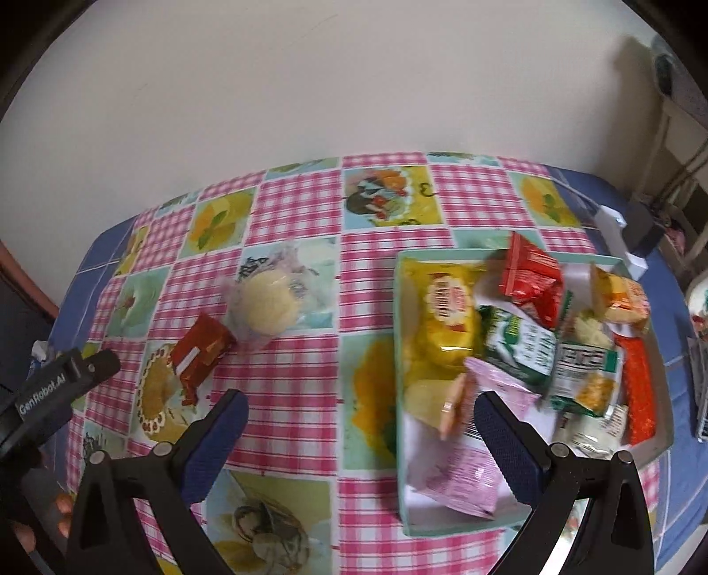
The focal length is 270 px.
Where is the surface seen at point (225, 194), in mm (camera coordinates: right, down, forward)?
(-213, -186, 372)

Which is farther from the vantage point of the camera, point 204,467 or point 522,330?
point 522,330

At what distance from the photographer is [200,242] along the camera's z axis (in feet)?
1.105

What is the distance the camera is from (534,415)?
178mm

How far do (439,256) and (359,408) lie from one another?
148 mm

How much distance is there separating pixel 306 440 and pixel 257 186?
355mm

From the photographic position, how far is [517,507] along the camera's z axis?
141 millimetres

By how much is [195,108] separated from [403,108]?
1.063 feet

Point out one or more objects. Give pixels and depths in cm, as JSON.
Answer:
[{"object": "pink packet", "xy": [460, 478], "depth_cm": 13.9}, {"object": "shallow pale green tray", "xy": [401, 442], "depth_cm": 16.3}, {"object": "pink checked cloth", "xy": [301, 398], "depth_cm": 21.5}, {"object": "yellow bag", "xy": [447, 323], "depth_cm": 18.3}, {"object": "red packet", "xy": [529, 277], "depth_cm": 19.4}]

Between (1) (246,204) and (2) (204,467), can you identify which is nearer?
(2) (204,467)

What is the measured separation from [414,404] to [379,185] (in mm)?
278

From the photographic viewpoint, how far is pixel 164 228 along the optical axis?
0.374 m

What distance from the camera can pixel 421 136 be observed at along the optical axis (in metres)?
0.350

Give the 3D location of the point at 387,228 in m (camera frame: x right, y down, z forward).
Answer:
(0.034, -0.094, 0.301)

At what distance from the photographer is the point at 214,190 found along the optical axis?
1.262 feet

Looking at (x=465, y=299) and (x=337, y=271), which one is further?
(x=337, y=271)

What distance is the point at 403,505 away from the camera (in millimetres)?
141

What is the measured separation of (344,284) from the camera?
268 mm
